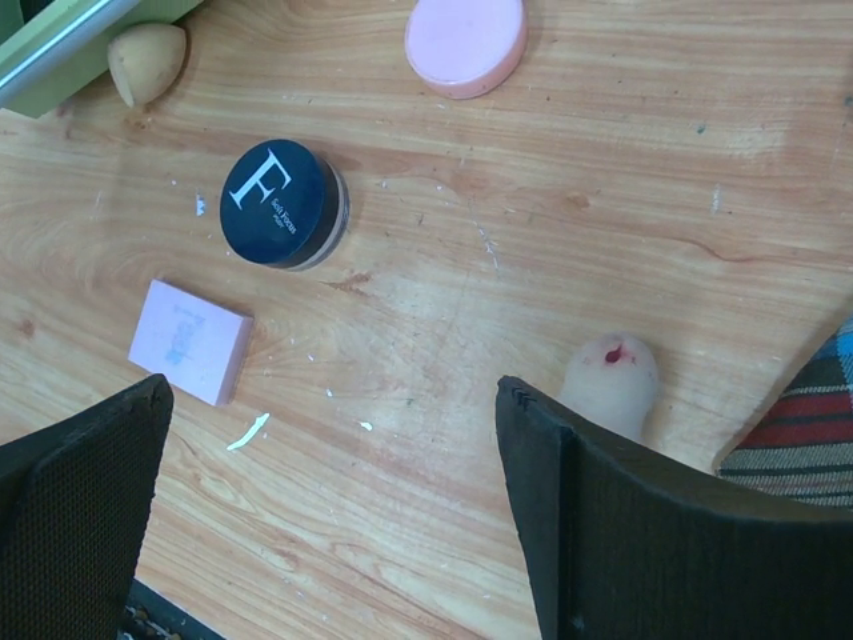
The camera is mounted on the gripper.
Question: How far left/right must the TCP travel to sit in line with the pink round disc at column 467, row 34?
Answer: From here, 5.4 cm right.

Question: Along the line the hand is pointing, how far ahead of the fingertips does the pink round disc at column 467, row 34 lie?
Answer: 18.0 cm or so.

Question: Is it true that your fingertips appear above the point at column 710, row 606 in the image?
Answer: Yes.

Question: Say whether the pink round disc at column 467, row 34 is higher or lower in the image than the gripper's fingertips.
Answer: The pink round disc at column 467, row 34 is higher in the image.

